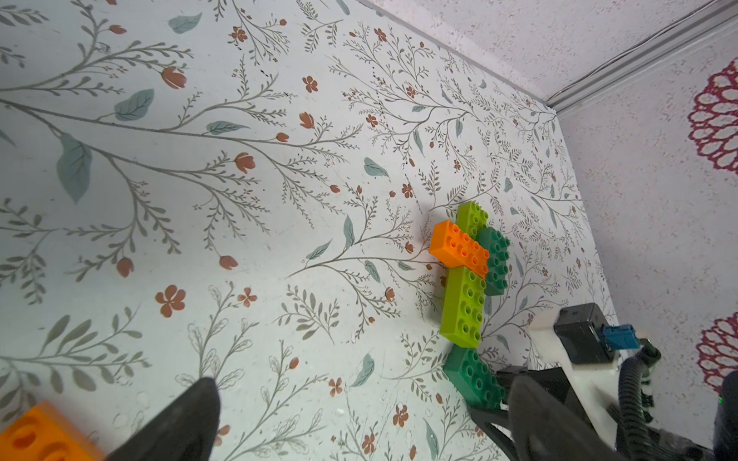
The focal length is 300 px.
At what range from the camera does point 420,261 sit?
31.8cm

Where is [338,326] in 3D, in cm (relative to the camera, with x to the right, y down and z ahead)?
(-2.5, 7.2, 25.0)

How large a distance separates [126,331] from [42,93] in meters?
0.14

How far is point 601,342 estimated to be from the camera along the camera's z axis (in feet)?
0.74

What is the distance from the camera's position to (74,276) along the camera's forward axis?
169mm

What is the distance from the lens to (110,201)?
18.5 centimetres

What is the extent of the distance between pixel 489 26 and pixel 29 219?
23.67 inches

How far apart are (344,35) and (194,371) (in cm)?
33.3

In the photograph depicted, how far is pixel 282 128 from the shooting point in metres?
0.26

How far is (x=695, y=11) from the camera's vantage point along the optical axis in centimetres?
51.6

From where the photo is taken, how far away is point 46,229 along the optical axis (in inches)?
6.55

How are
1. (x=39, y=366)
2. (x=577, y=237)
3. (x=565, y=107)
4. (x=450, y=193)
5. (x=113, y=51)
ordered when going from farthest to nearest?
(x=565, y=107) → (x=577, y=237) → (x=450, y=193) → (x=113, y=51) → (x=39, y=366)

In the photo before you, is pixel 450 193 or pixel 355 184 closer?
pixel 355 184

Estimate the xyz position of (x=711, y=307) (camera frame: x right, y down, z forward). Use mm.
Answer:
(584, 123, 523)

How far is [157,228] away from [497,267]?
309 mm

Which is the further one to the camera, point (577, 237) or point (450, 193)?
point (577, 237)

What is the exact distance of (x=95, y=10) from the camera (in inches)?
7.99
